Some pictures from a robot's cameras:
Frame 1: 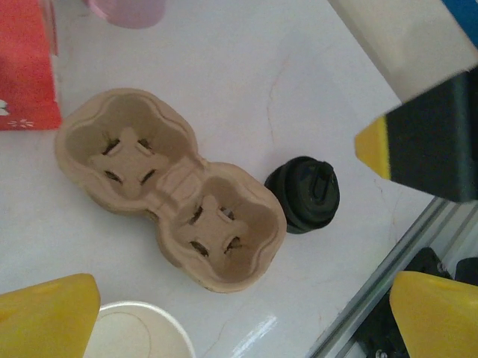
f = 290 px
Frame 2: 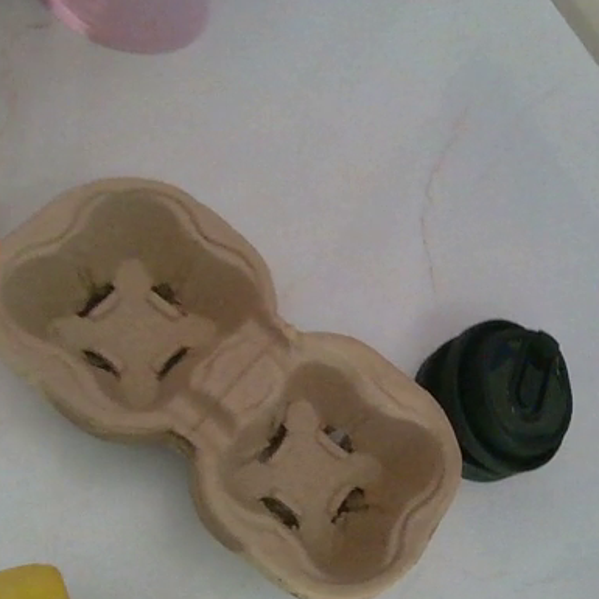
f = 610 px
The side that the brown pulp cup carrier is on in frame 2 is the left.
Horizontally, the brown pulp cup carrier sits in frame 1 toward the left.
